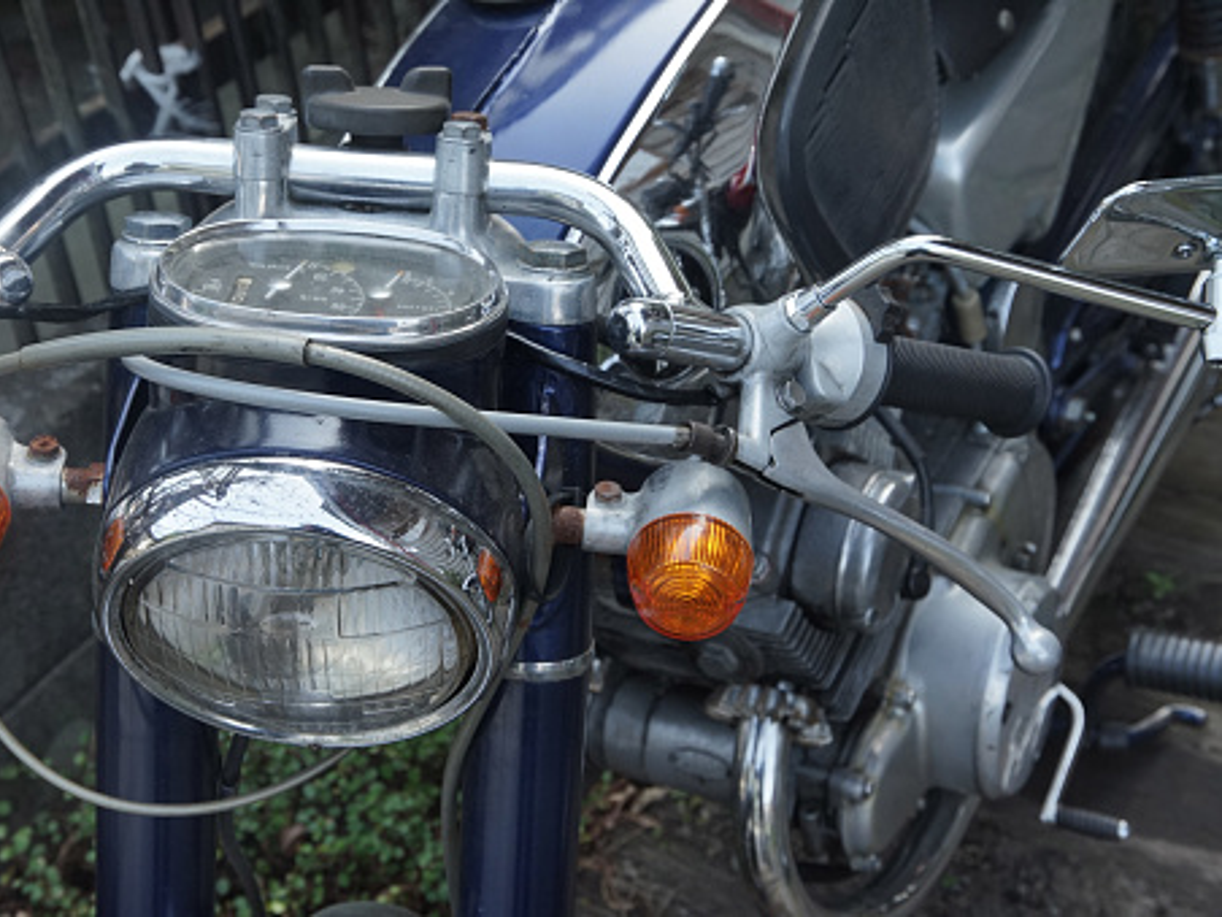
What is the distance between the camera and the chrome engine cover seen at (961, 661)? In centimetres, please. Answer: Around 152 cm.
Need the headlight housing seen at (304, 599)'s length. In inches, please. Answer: Around 7 in.
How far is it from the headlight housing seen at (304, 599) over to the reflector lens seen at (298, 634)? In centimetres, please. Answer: Around 2 cm.
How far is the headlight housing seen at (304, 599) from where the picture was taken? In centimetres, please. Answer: Around 100 cm.
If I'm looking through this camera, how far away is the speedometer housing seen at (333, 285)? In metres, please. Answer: Around 1.01 m.
